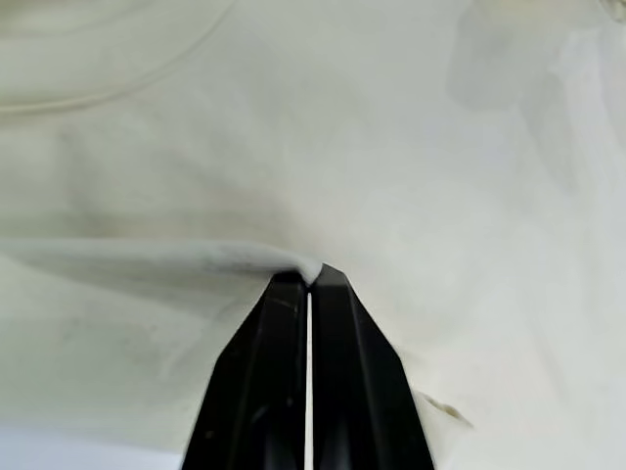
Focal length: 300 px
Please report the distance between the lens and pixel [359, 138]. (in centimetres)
It's 11.8 cm away.
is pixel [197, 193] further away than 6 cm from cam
yes
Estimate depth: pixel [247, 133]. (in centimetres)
Looks like 10.2 cm.
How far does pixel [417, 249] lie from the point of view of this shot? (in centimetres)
It's about 12.8 cm away.
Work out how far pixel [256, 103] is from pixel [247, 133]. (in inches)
Approximately 0.4 in.
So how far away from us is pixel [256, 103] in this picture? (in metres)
I'd say 0.103 m.
